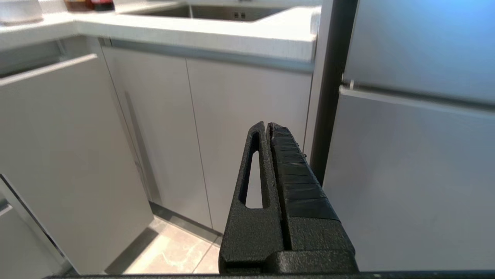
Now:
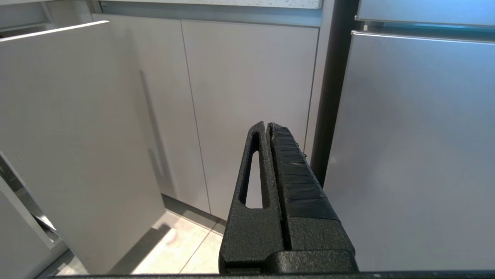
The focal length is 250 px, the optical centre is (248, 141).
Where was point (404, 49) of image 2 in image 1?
[385, 107]
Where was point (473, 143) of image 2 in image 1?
[446, 188]
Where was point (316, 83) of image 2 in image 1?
[310, 120]
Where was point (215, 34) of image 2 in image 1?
[217, 73]
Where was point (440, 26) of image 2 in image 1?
[415, 91]
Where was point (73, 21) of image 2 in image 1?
[84, 53]
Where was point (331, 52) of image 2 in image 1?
[324, 94]
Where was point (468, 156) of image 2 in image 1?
[443, 199]
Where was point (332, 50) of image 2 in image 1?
[324, 93]
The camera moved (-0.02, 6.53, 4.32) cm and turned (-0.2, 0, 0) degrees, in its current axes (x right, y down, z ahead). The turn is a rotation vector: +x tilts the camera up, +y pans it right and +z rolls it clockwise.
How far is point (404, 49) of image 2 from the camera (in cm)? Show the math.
In image 1: (385, 107)
Lens distortion: small
With the camera's turn undone = (385, 107) rotated by (0.2, 0, 0) degrees = (385, 106)
Parallax in y = 106 - 49 = 57 px
Pixels from centre = 106 - 141 = -35 px
Depth = (focal length * move down - pixels from centre * move ahead) / parallax = (250 * 6.53 - (-35) * 4.32) / 57 = (1632.5 - (-151.2)) / 57 = 1783.7 / 57 = 31.3 cm
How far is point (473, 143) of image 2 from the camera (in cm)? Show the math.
In image 1: (446, 188)
Lens distortion: small
With the camera's turn undone = (446, 188) rotated by (0.2, 0, 0) degrees = (446, 187)
Parallax in y = 187 - 143 = 44 px
Pixels from centre = 187 - 141 = 46 px
Depth = (focal length * move down - pixels from centre * move ahead) / parallax = (250 * 6.53 - 46 * 4.32) / 44 = (1632.5 - 198.72) / 44 = 1433.78 / 44 = 32.6 cm
